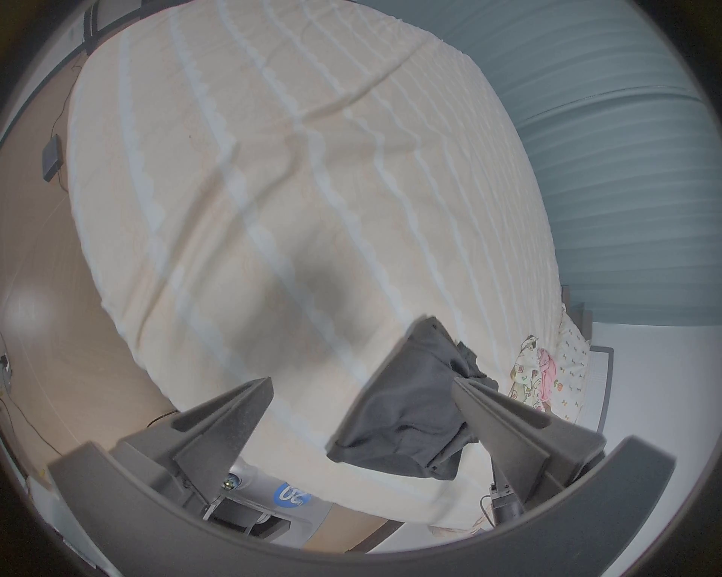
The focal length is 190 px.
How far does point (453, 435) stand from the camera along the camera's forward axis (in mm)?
241

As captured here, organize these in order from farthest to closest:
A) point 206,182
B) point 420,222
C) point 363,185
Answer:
1. point 420,222
2. point 363,185
3. point 206,182

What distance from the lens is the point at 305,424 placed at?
0.153m

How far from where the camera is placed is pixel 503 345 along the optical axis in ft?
1.205

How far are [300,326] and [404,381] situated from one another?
0.123 m

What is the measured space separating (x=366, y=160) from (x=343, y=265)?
4.83 inches

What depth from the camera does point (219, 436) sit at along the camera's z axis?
0.047 metres

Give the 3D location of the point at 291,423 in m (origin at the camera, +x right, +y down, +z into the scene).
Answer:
(-0.062, 0.121, 0.147)

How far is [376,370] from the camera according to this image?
195 mm

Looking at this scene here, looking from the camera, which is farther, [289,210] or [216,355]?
[289,210]

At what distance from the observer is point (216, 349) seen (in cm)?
12.2

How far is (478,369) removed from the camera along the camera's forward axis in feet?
0.925

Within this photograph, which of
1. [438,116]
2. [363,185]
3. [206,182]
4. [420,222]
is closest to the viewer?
[206,182]

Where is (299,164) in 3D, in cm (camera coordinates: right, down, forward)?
(-5.6, -11.4, 15.5)

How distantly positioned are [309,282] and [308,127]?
157 mm

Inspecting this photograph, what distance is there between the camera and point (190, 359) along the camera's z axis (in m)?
0.112

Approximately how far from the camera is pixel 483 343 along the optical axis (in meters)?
0.313

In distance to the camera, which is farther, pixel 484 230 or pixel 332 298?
pixel 484 230

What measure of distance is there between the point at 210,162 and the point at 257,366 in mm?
172

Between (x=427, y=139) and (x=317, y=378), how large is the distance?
0.354 m

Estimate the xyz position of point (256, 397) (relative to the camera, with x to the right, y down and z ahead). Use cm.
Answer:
(-4.7, 4.9, 7.5)

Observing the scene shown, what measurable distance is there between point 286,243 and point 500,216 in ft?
1.495

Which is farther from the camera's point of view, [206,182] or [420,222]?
[420,222]
